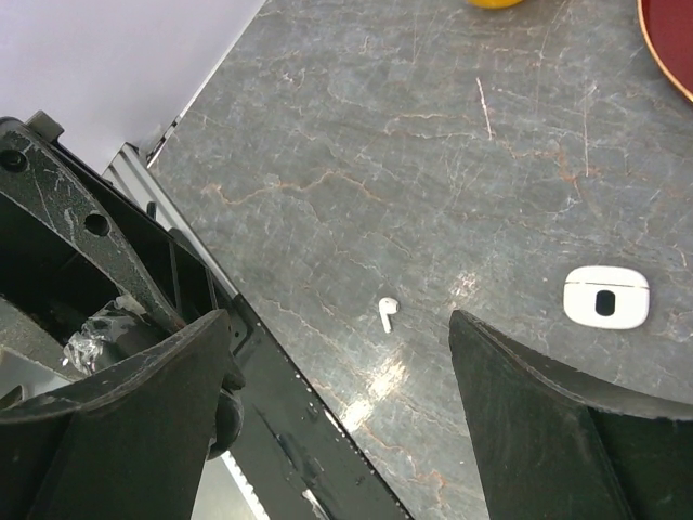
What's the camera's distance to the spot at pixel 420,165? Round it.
about 16 in

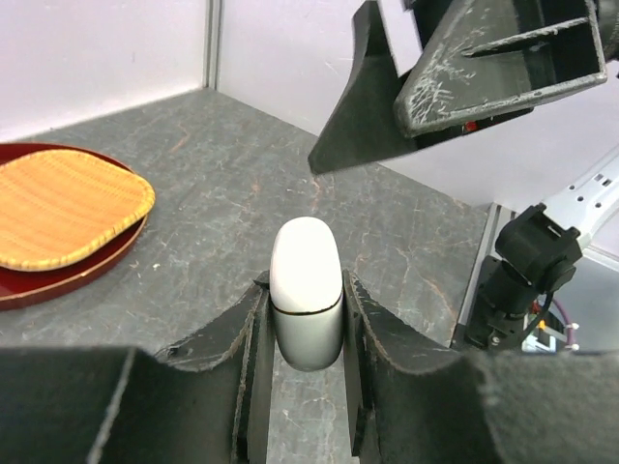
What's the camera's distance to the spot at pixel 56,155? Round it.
about 21 in

